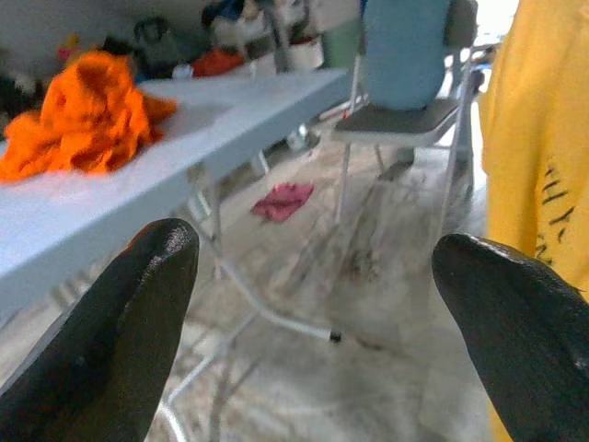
Q1. Which is further into the scene, the point at x=103, y=140 or the point at x=522, y=346?
A1. the point at x=103, y=140

Q2. Camera-to-point at x=83, y=151 range (cm)?
A2. 53.7 cm

Q3. What's the as-the-crow-flies distance from the point at x=522, y=346 to the point at x=83, y=151 (cm)?
A3. 59.6 cm

Q4. Are the camera and the point at x=455, y=405 separated by more than 50 cm? True or false?
A4. true

Q5. distance camera the point at x=334, y=324
Report lengths in cm.
A5. 109.6 cm

